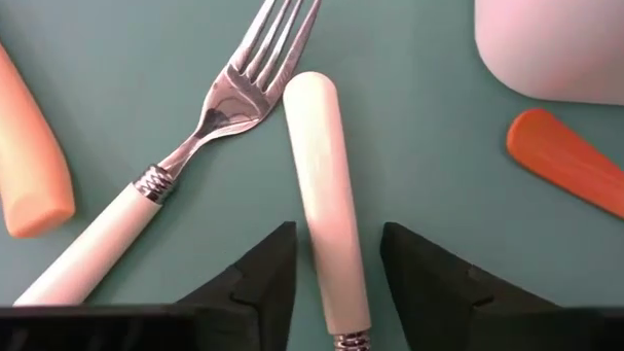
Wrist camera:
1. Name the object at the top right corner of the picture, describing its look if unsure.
A pale pink object with rounded corners
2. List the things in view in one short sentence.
A fork with a pale handle, another pale utensil handle, two orange objects, a pale pink object and black gripper fingers are on or above a green surface.
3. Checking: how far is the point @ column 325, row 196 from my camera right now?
Maybe 97 millimetres.
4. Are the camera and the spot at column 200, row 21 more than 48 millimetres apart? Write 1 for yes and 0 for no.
1
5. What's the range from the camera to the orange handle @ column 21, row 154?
Roughly 102 millimetres.
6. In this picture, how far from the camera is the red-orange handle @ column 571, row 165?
It's roughly 101 millimetres from the lens.
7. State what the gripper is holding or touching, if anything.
Nothing; its fingers are open
